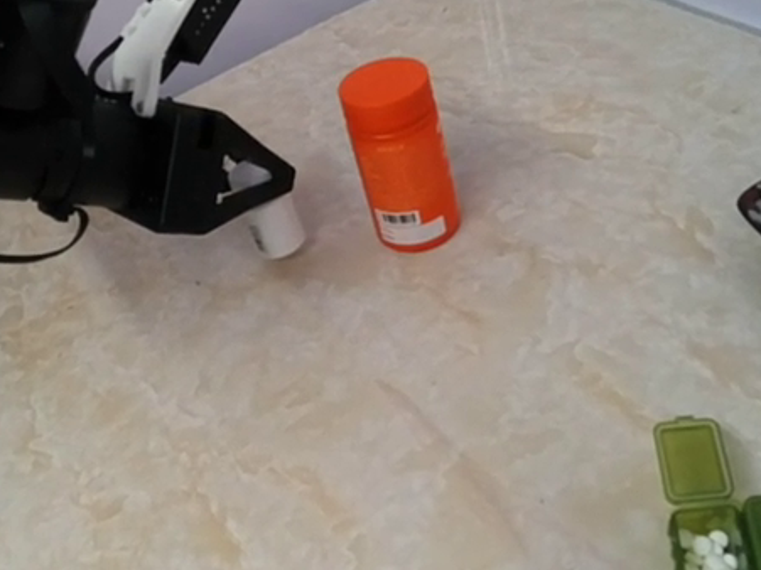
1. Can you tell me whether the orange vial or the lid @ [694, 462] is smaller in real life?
lid
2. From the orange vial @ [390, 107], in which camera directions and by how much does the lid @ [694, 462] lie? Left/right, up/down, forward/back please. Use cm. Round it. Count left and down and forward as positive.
-12, 17, -11
